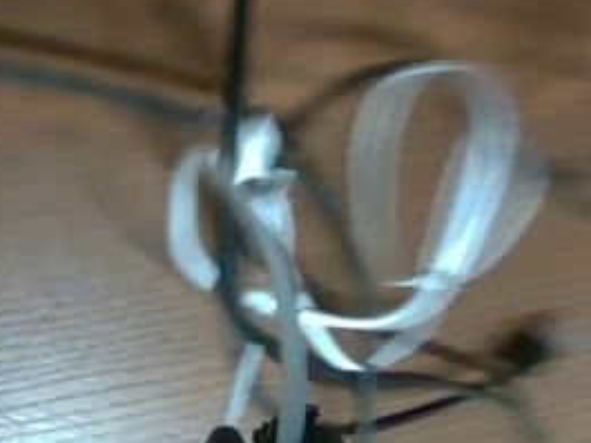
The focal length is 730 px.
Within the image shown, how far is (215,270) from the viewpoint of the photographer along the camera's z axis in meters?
0.247

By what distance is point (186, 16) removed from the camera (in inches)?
9.26

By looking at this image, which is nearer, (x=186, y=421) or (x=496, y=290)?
(x=186, y=421)

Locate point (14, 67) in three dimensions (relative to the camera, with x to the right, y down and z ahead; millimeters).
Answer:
(-85, -47, 216)

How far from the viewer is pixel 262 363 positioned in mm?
258

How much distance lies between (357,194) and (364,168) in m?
0.010

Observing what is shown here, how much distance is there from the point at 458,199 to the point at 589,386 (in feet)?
0.364

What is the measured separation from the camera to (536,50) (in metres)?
0.292

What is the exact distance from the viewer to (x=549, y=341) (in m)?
0.310

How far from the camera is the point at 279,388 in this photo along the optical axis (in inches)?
10.29

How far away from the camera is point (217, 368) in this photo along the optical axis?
0.252 meters

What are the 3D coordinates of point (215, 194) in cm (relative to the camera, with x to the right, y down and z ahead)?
(-2.7, -0.9, 24.4)

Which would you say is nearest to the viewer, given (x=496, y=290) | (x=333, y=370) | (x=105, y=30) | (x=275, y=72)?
(x=105, y=30)

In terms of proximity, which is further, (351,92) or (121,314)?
(351,92)

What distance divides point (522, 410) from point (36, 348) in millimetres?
198

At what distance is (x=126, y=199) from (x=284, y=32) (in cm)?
7.9

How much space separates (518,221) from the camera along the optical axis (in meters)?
0.297

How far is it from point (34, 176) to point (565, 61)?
212 millimetres

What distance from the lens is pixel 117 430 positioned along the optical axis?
24.0 cm

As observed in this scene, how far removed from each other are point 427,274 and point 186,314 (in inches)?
3.77

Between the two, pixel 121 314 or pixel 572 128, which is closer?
pixel 121 314

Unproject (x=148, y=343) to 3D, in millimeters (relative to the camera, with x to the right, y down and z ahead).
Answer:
(-49, 41, 241)

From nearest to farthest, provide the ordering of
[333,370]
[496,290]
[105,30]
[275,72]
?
[105,30] → [275,72] → [333,370] → [496,290]
